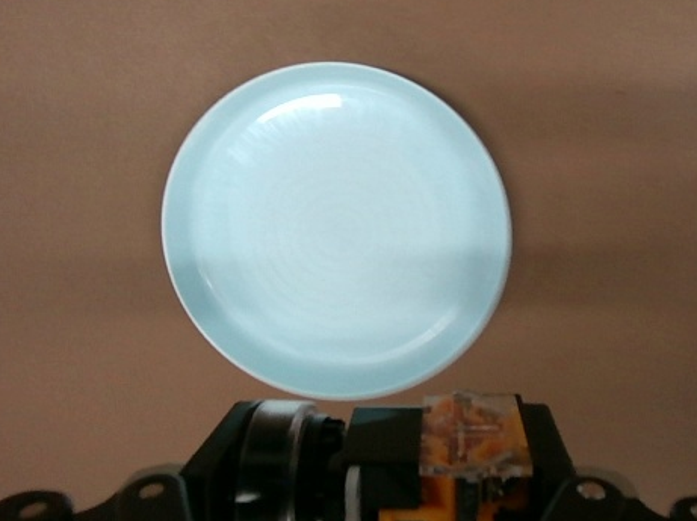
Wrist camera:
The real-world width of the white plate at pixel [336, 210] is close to 7.3 inches.
